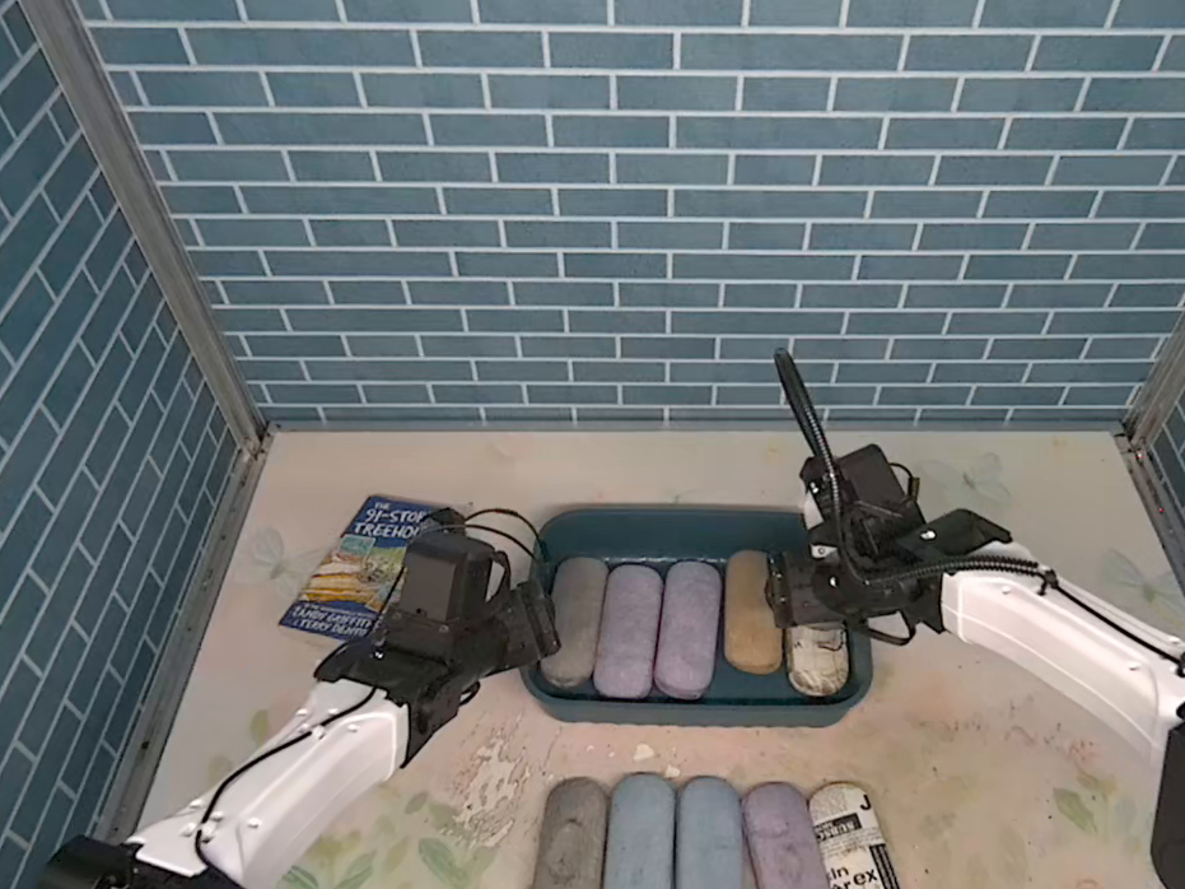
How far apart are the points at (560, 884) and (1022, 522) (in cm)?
69.5
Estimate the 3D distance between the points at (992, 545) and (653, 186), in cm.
56.9
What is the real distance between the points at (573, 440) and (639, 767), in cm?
49.2
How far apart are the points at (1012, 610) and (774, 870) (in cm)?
38.1
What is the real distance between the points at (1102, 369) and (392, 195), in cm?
89.8
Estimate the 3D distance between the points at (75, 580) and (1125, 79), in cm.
112.9
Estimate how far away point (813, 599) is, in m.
0.816
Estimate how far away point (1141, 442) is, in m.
1.276
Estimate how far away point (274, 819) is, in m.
0.492
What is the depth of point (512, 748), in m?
0.950
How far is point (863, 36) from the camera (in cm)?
88.5
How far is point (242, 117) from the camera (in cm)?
94.7
